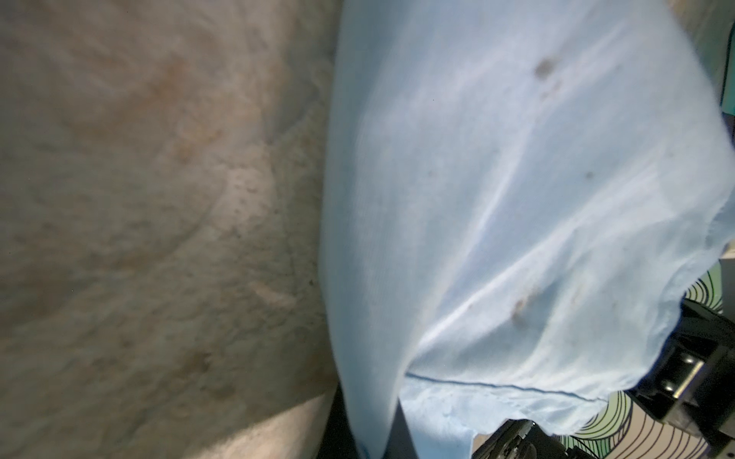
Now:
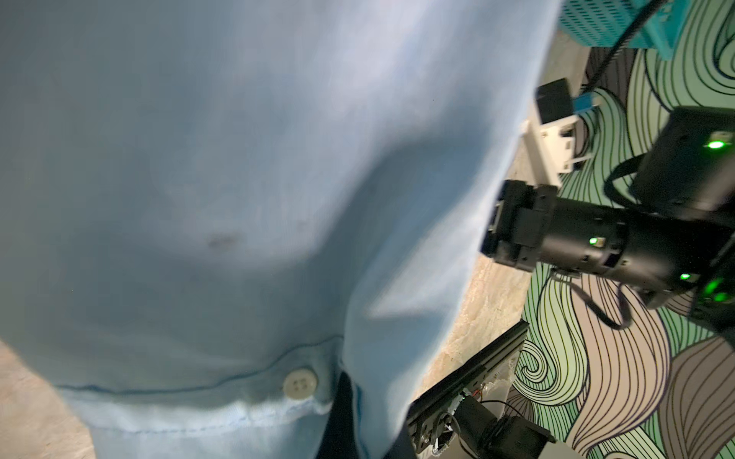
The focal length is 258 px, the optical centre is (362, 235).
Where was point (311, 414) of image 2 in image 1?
out of view
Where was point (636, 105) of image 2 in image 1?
out of view
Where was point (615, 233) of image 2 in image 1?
out of view
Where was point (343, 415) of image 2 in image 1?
moved
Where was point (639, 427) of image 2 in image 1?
out of view
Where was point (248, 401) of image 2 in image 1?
moved
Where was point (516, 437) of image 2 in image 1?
on the gripper
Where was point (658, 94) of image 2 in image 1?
out of view
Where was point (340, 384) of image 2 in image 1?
moved
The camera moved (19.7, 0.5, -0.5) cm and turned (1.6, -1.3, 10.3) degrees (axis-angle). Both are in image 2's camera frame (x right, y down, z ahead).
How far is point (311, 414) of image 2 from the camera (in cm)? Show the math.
In image 1: out of view, so can't triangulate
Depth ≈ 11.0 cm
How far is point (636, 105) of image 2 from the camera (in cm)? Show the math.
In image 1: out of view, so can't triangulate
Depth ≈ 46.3 cm
